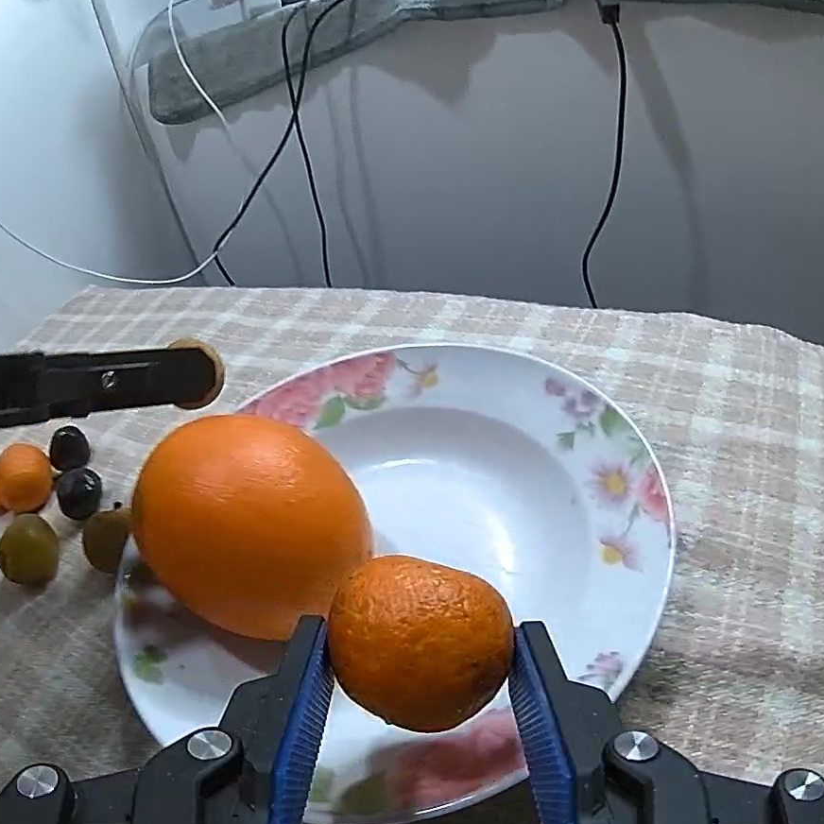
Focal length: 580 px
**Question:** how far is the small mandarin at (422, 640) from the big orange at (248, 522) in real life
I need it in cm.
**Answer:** 6.5 centimetres

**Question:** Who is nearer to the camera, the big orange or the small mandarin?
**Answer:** The small mandarin

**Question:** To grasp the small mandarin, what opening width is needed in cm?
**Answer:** 3.6 centimetres

